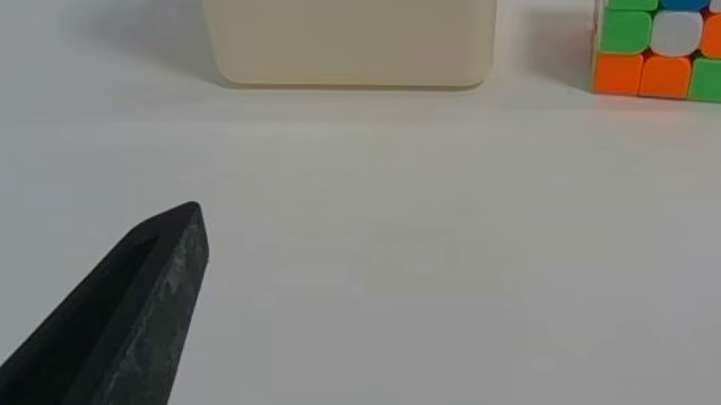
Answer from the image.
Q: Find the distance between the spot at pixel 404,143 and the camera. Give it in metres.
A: 0.31
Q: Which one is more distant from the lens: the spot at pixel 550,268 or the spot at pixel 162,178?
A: spot at pixel 162,178
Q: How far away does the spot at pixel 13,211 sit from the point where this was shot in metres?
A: 0.30
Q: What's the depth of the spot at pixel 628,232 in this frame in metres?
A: 0.27
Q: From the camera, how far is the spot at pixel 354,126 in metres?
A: 0.33
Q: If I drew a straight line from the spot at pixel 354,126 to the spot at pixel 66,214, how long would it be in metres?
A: 0.11
